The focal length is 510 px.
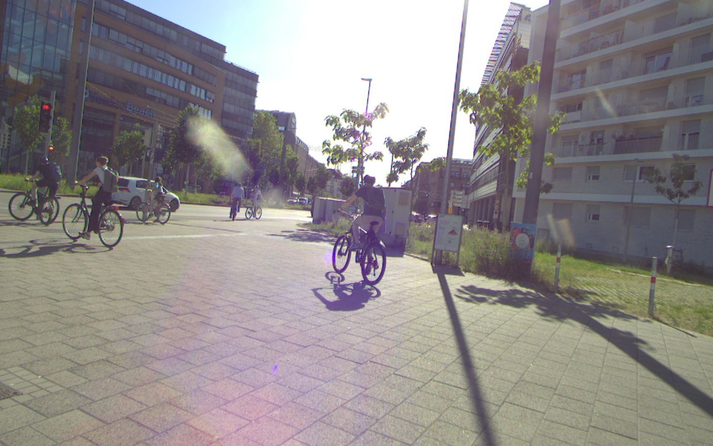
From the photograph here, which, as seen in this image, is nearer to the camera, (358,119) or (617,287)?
(617,287)

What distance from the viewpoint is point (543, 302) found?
8.96m

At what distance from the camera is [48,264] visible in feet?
23.9

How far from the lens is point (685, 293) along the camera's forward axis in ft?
44.6

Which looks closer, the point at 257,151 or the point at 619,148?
the point at 619,148

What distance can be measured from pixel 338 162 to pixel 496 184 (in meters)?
34.1

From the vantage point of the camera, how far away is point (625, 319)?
8140 millimetres

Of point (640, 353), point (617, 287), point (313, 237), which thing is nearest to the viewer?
point (640, 353)

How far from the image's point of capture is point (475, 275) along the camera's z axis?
1174 centimetres

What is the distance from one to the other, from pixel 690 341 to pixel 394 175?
1001 inches

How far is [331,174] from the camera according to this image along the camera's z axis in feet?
228

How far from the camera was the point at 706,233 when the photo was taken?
3402 centimetres

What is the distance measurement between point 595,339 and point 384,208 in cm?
359

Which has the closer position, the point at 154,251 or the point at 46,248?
the point at 46,248

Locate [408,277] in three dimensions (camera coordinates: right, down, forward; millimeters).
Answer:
(1020, 1029, 10138)

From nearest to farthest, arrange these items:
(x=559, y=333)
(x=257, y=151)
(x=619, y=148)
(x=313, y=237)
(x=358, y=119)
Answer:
(x=559, y=333), (x=313, y=237), (x=358, y=119), (x=619, y=148), (x=257, y=151)

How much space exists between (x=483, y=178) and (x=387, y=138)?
128 ft

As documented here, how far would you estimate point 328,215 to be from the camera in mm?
26671

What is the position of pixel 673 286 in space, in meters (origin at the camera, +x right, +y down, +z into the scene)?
(9.16, 1.76, 15.27)

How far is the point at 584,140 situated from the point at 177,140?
3235cm

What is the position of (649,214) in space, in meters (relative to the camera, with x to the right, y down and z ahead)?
(21.15, -0.65, 38.00)

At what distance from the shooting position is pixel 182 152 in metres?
35.1

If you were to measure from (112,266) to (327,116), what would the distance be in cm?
1685
